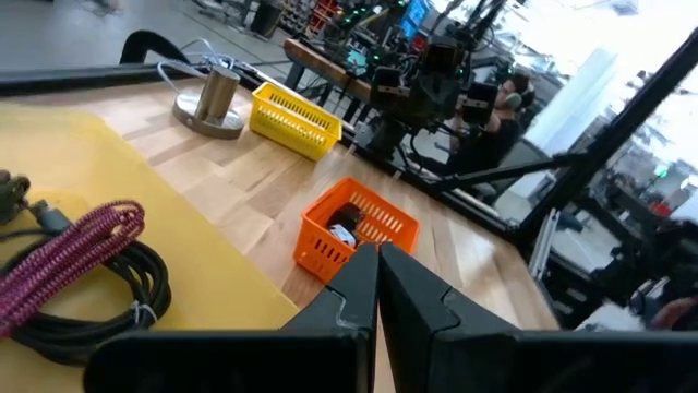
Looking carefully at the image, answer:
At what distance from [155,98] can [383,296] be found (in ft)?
1.727

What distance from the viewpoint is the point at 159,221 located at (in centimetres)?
26.1

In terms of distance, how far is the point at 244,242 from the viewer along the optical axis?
0.348 m

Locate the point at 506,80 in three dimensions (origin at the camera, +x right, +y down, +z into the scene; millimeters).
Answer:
(267, -205, 602)

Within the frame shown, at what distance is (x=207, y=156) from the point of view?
445mm

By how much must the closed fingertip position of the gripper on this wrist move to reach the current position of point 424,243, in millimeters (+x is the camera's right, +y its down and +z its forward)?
(106, 51, 448)

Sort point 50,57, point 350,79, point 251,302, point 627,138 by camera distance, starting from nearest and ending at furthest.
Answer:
point 251,302 < point 627,138 < point 350,79 < point 50,57

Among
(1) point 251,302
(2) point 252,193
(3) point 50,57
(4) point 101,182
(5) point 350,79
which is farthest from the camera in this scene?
(3) point 50,57

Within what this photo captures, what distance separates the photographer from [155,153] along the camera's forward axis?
0.393m

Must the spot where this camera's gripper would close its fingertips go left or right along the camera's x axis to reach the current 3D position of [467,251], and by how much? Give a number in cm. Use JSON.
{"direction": "right", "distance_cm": 19.4}

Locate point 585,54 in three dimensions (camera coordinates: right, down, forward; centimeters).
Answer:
(265.6, -165.3, 396.3)

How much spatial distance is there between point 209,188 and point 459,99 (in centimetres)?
39.5

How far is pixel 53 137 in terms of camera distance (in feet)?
0.844

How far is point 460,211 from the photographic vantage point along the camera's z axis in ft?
2.542

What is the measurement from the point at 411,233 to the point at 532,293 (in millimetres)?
331

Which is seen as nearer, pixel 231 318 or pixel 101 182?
pixel 231 318

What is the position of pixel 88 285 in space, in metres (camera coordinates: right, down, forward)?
(-0.174, 0.057, 0.232)

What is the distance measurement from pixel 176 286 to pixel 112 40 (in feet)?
11.906

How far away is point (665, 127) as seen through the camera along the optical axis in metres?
3.372

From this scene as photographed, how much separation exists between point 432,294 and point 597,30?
504.7cm

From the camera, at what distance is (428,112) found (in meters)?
0.563

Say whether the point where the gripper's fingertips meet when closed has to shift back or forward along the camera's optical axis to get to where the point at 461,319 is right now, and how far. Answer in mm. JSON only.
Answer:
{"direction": "back", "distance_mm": 48}

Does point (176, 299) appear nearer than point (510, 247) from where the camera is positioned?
Yes

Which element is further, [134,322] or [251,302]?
[251,302]

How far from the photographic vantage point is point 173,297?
0.257m

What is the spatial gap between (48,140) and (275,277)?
8.08 inches

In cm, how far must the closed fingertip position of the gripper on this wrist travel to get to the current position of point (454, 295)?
4.0
